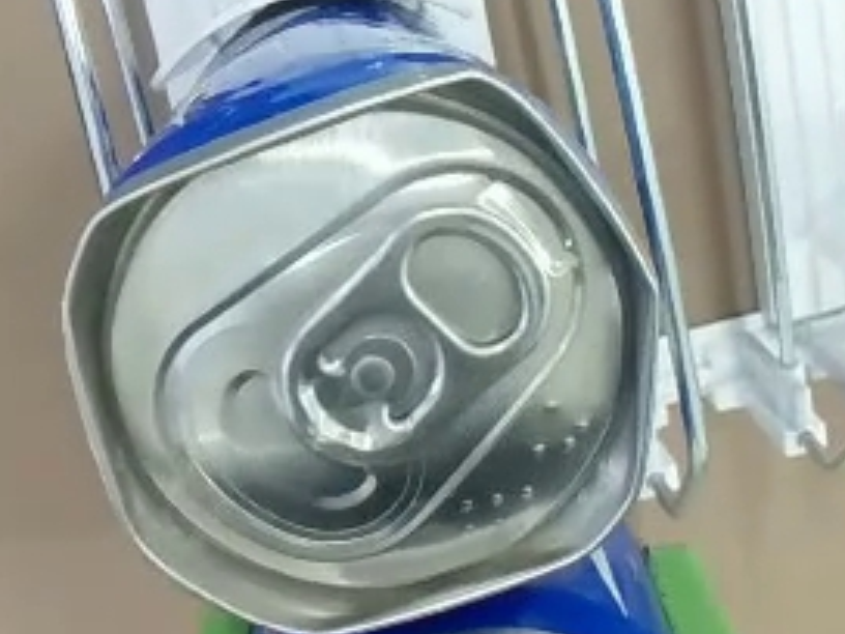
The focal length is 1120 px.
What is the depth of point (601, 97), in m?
0.231
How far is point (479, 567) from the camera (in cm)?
10.1
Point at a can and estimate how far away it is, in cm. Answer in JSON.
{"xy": [361, 312], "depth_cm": 9.1}
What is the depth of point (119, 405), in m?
0.093
